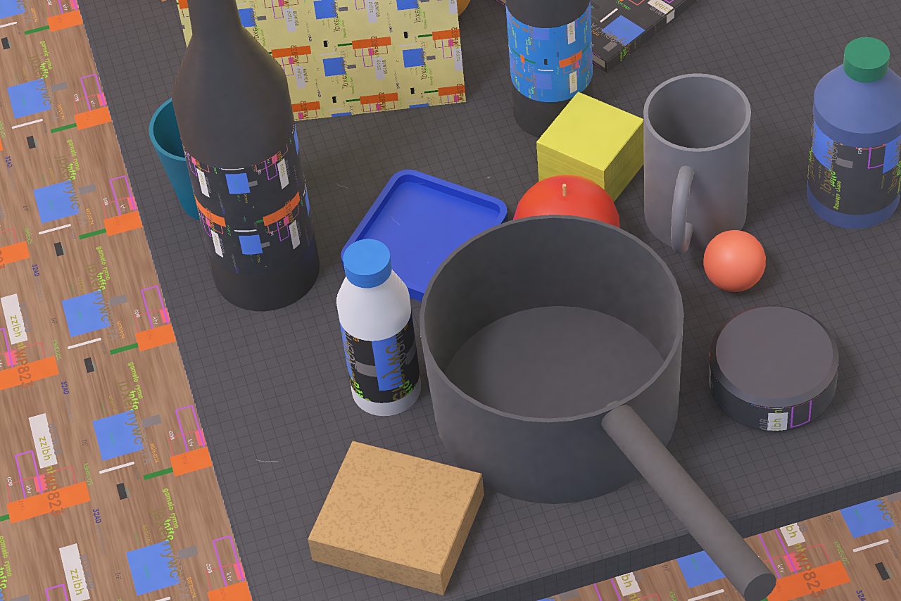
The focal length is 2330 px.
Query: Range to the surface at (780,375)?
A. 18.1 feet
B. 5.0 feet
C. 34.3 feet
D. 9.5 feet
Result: B.
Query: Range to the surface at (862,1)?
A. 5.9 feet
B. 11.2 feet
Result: A.
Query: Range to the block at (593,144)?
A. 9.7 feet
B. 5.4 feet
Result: B.
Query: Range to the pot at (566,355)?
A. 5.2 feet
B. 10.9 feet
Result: A.
